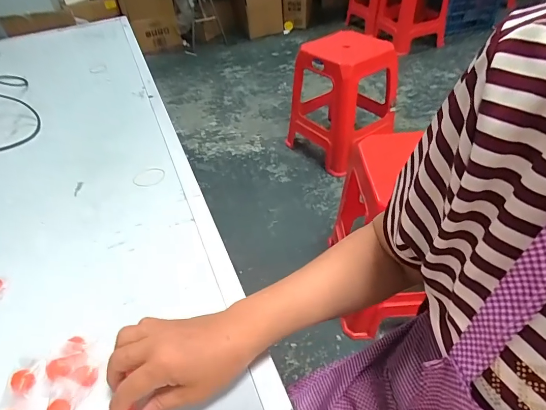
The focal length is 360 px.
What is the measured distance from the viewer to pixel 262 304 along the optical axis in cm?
33.9

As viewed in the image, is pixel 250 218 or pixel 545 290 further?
pixel 250 218

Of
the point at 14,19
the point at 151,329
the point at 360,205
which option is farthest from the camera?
the point at 14,19

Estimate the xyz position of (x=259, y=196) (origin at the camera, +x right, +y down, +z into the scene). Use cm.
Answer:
(-6.0, -3.6, 153.4)

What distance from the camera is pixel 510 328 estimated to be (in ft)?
0.667

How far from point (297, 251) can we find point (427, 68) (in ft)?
6.150

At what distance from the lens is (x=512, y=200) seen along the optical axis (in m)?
0.202

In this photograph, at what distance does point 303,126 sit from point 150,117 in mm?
952

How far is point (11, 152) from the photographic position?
0.678 meters

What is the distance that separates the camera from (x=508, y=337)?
203 mm

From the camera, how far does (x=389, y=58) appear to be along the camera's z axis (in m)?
1.449

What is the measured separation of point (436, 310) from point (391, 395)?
0.135 metres

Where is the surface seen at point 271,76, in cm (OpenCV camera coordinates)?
(-1.0, -96.8, 268.5)

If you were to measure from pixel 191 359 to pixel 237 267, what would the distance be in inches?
38.46

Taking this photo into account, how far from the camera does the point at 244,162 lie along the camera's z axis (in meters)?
1.765

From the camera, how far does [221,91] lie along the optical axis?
2695mm

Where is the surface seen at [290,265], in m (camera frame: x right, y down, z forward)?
(0.064, 0.219, 1.292)

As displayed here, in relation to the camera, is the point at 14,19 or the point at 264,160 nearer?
the point at 264,160

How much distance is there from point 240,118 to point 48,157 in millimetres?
1609

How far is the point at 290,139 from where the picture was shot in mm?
1742

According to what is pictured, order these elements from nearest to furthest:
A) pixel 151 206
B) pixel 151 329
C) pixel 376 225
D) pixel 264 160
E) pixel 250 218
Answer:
pixel 151 329, pixel 376 225, pixel 151 206, pixel 250 218, pixel 264 160

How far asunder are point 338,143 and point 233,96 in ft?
4.010
